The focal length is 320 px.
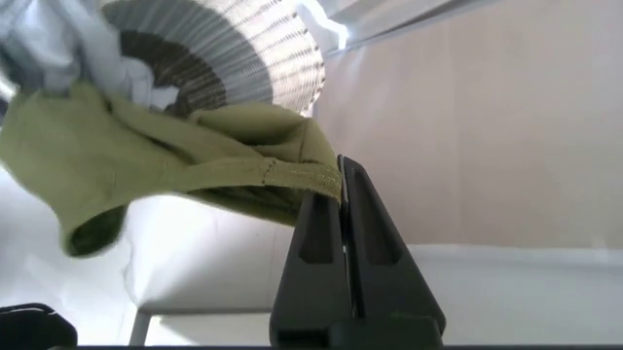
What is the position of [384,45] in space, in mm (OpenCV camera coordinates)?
(289, -487, 1172)

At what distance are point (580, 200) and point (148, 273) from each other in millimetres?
1070

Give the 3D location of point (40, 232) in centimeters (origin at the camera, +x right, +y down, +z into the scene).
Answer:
(-56.6, 12.2, 65.5)

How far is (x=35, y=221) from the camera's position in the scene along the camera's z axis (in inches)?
25.66

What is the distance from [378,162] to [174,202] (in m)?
0.651

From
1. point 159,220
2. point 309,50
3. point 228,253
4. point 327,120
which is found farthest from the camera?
point 327,120

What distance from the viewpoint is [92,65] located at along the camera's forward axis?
1.331 ft

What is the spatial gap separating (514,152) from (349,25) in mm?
927

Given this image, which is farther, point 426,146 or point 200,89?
point 426,146

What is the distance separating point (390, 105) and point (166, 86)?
0.713m

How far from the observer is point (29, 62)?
1.162 ft

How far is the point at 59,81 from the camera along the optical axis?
380mm

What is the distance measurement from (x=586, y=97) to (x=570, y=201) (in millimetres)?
267

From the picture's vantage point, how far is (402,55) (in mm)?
1116

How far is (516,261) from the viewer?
30.40 inches

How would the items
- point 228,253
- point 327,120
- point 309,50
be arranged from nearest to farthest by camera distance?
point 309,50
point 228,253
point 327,120

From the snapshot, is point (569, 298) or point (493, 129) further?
point (493, 129)

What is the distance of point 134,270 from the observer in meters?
0.777

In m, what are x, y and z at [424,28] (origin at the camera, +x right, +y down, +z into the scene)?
(0.408, -0.511, 1.085)

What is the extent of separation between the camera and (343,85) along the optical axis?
4.095 feet

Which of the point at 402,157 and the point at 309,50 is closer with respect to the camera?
the point at 309,50

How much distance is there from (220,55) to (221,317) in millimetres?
653

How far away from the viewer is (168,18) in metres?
0.636
